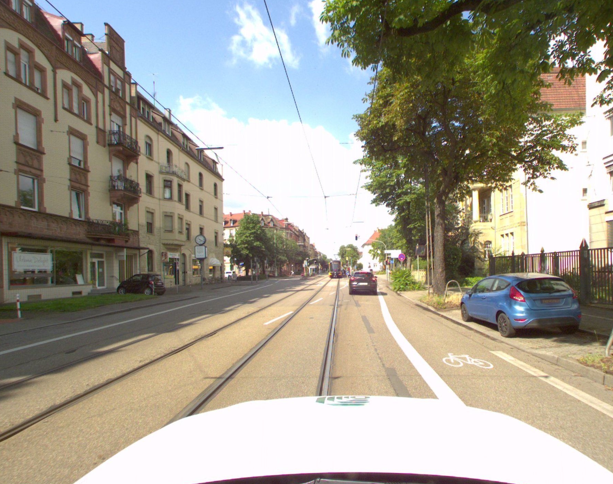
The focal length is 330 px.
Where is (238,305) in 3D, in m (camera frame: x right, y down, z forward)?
(-3.16, 3.02, 16.04)

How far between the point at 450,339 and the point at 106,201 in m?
27.0

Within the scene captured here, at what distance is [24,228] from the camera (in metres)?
20.0

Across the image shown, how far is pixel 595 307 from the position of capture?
10.0m

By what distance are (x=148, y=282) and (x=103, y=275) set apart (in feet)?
17.4

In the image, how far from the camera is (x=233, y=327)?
940 centimetres

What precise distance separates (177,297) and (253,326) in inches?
617

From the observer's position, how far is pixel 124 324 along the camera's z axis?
11110 mm

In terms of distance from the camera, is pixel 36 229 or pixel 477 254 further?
pixel 477 254

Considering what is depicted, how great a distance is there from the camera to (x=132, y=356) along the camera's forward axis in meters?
6.50

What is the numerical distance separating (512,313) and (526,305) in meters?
0.36

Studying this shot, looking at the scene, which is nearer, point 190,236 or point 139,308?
point 139,308

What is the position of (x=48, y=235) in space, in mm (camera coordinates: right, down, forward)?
(-15113, -256, 21447)

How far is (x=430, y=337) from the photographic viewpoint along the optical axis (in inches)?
288

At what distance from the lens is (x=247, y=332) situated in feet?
27.8

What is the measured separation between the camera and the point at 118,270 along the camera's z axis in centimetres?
2782

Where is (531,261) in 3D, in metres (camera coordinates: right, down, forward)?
(10.42, 0.88, 14.36)

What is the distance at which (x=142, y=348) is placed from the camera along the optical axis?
711 cm

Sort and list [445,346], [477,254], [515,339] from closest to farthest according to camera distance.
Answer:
[445,346] < [515,339] < [477,254]

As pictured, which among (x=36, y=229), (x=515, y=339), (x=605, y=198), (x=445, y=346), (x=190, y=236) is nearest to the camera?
(x=445, y=346)

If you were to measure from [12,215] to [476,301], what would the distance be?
75.5 feet

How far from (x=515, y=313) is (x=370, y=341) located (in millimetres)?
3338
